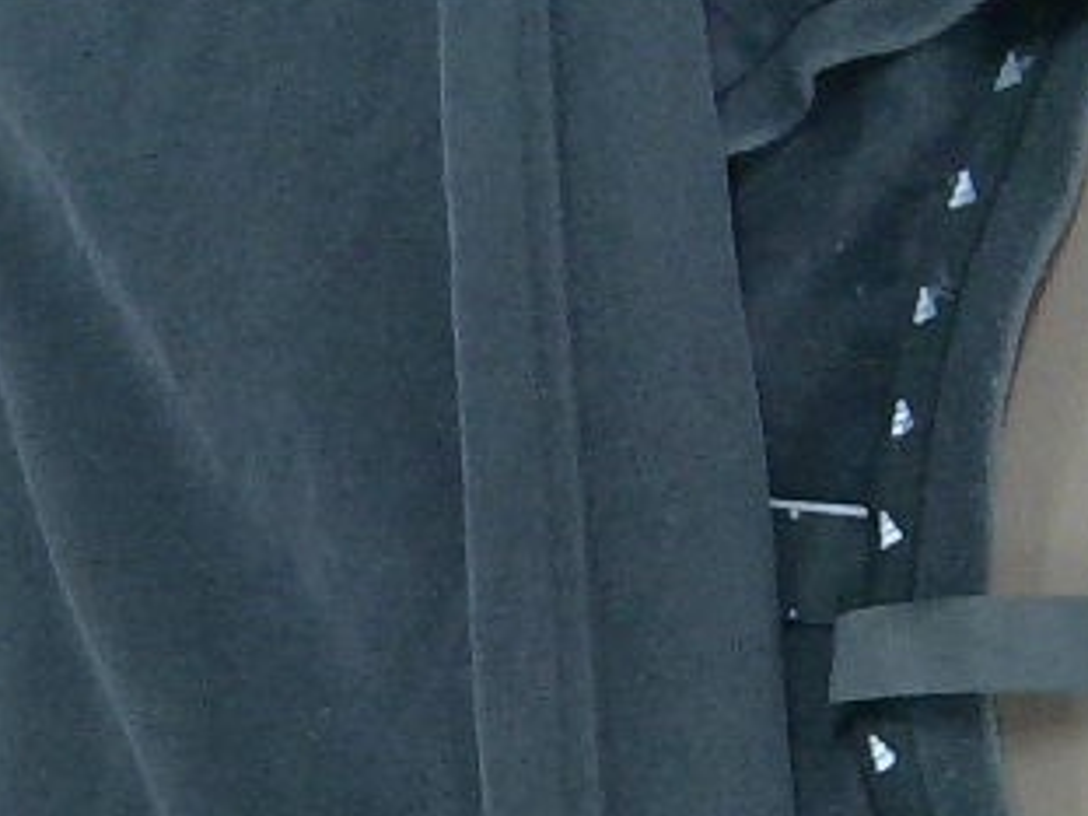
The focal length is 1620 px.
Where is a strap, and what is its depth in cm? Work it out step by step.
Location: (942, 646)
Edge pixels: (997, 596), (998, 691)
Apparent span = √((998 − 997)² + (691 − 596)²) = 95 px
True span ≈ 1.6 cm
Depth = focal length × true span / apparent span = 1620 × 1.6 / 95 = 27.3 cm
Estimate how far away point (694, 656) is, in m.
0.294
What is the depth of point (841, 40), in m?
0.284
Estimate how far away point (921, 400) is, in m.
0.279
